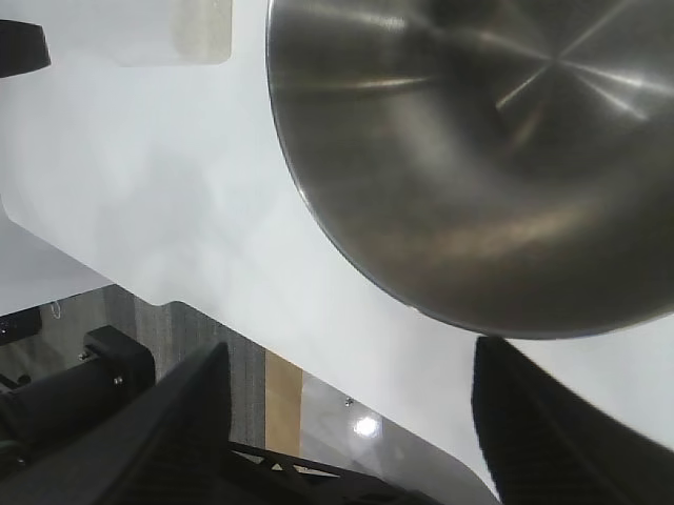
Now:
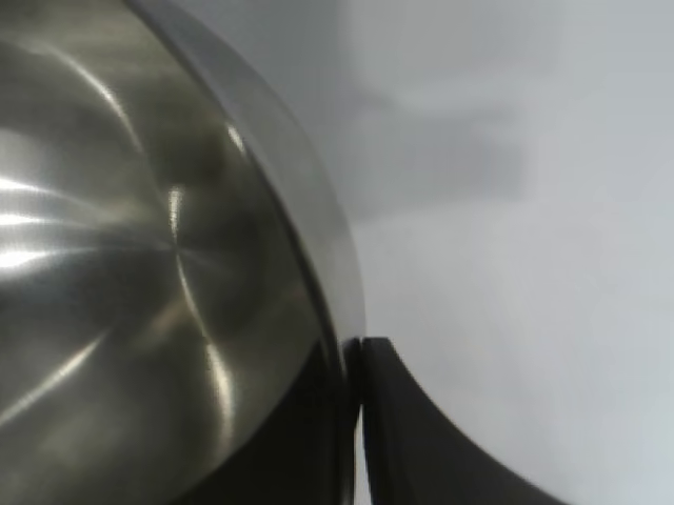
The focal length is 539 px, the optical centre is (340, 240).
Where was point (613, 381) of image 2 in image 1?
out of view
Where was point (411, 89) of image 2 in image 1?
out of view
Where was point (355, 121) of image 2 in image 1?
out of view
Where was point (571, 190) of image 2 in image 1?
out of view
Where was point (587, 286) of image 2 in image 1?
out of view
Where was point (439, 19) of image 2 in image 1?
out of view
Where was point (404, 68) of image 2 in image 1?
out of view
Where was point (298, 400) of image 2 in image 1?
on the gripper
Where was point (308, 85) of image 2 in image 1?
out of view
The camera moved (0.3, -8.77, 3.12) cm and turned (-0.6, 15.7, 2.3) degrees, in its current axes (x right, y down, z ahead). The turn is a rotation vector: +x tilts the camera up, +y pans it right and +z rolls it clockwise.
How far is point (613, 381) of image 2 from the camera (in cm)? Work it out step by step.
Match in image 1: out of view, so can't triangulate
Depth by eye ≈ 23.7 cm
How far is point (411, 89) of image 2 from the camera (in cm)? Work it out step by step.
Match in image 1: out of view, so can't triangulate
Depth by eye ≈ 25.2 cm
